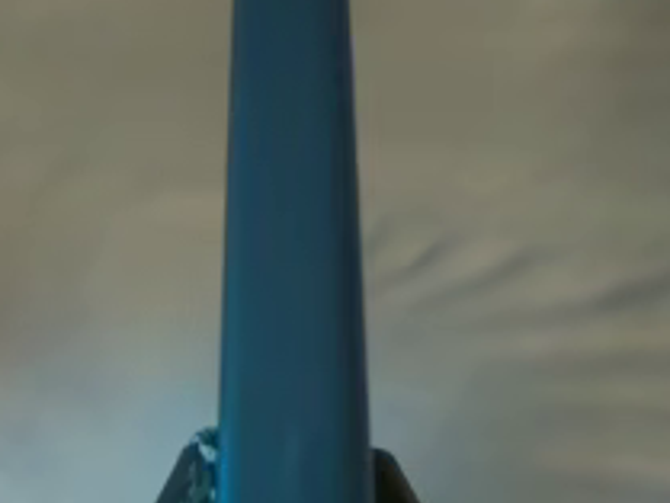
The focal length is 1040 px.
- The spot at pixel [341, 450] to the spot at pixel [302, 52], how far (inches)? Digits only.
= 1.3
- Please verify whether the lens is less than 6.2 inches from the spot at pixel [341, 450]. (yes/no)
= yes
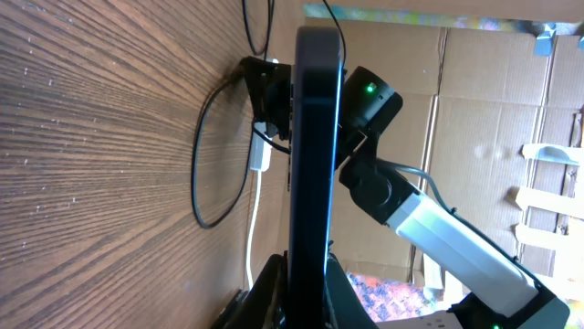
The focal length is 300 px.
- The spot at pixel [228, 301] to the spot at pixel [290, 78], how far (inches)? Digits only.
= 15.9
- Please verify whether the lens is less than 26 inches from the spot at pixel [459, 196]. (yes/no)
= no
